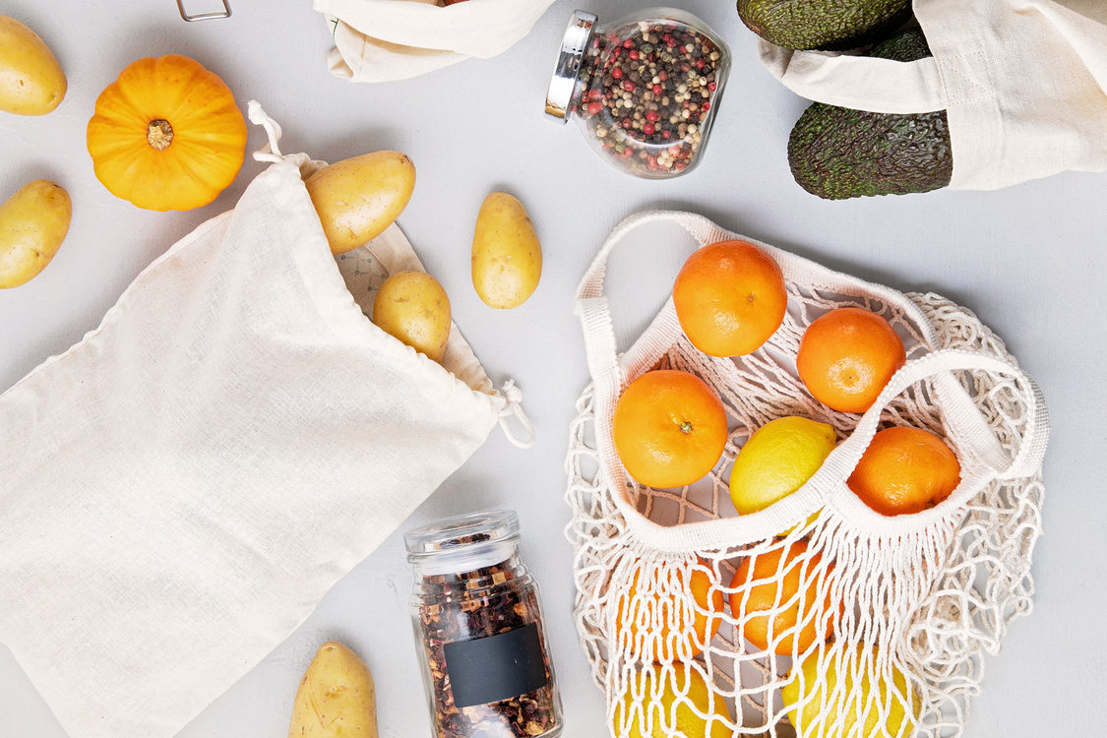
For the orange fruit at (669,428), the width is 7.1 cm.
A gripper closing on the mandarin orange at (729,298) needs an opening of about 7.1 cm.
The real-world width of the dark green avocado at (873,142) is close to 8.4 cm.
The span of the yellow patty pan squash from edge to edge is 9.7 cm.
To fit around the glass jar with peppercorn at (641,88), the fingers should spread 10.1 cm.
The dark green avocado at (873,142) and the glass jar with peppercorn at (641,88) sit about 14.0 cm from each other.
